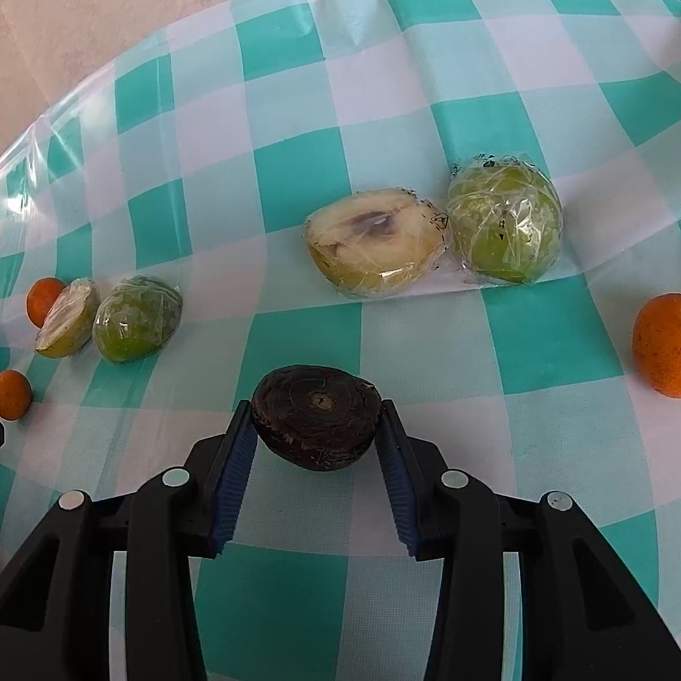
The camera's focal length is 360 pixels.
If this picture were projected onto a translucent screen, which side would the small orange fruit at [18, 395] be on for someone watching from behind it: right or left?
Right
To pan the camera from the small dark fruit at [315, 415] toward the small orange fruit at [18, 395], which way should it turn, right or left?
Left
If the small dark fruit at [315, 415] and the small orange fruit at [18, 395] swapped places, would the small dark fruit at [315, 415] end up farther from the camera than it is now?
Yes
